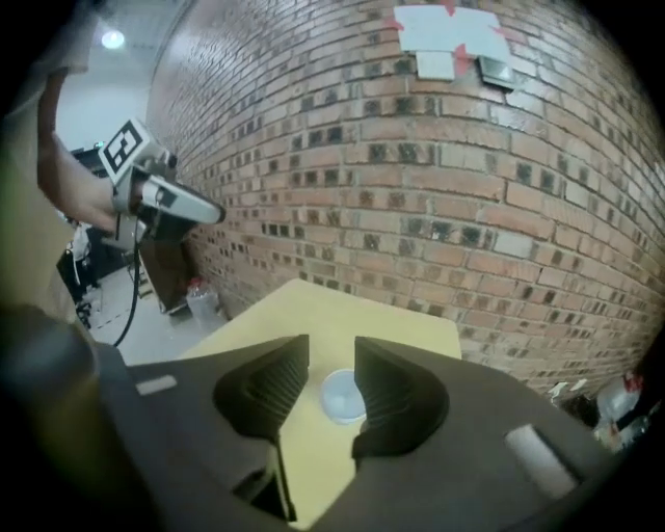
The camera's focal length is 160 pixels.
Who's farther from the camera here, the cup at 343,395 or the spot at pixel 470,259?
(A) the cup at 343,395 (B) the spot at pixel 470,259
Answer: B
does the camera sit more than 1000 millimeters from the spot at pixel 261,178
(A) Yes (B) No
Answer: B
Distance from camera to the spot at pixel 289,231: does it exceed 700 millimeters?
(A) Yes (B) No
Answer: B
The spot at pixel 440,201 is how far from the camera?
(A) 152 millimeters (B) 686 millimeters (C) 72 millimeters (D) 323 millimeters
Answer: D
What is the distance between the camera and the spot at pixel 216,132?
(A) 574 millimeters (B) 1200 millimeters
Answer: A
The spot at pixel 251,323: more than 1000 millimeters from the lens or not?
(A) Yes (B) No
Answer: B
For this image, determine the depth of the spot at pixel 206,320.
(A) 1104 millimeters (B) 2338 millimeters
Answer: A
